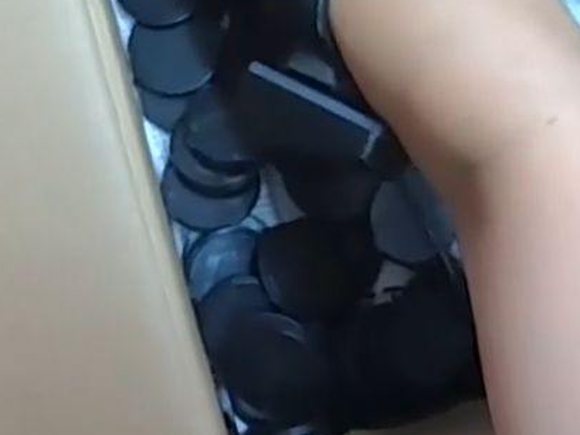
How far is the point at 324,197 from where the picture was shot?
484 millimetres

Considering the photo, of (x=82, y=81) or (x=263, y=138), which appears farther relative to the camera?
(x=263, y=138)

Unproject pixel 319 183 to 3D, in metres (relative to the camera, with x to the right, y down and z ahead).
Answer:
(0.015, -0.018, 0.484)

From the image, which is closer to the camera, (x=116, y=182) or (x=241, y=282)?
(x=116, y=182)

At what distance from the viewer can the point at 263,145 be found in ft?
1.595

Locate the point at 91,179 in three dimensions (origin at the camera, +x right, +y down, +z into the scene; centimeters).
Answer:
(-6.3, -1.2, 28.6)

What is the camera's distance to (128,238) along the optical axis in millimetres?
285

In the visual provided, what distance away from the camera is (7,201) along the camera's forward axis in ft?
0.944

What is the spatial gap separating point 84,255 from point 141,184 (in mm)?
29

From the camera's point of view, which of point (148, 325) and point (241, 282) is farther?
point (241, 282)

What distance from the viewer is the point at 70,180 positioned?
11.27 inches

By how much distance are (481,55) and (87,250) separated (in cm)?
13.6

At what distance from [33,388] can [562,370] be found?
161 millimetres

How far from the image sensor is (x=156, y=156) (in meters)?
0.486

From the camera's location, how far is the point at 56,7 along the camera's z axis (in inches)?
11.24

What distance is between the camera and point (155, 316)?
28.4 cm

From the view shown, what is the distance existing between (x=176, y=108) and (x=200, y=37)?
4.0 cm

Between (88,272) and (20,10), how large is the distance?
86 millimetres

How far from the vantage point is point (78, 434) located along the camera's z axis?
285mm

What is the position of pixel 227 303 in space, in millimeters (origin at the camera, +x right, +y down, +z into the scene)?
(-32, 44, 463)

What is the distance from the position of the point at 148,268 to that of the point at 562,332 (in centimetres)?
12.3
